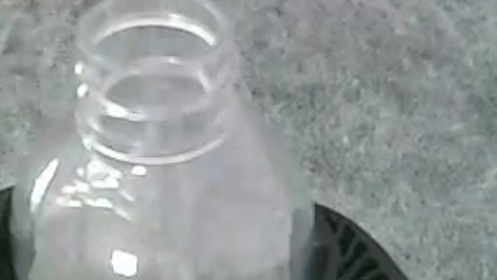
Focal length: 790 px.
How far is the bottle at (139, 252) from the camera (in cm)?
12.8
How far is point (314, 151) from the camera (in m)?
0.25
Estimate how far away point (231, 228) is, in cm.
12.8
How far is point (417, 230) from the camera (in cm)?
24.4
